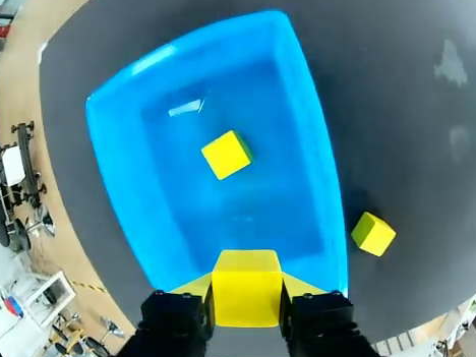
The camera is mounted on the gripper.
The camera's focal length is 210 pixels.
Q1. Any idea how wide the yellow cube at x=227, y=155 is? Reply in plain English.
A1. The yellow cube at x=227, y=155 has a width of 3.3 cm.

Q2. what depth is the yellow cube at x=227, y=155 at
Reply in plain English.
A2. The scene depth at the yellow cube at x=227, y=155 is 16.8 cm.

